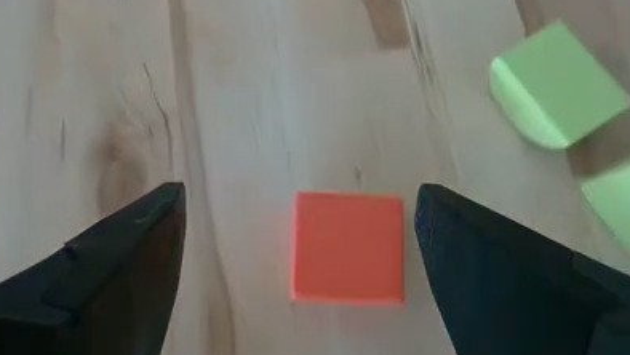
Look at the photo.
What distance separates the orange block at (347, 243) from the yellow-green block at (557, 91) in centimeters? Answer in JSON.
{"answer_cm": 8.7}
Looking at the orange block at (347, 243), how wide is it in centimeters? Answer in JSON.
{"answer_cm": 2.9}
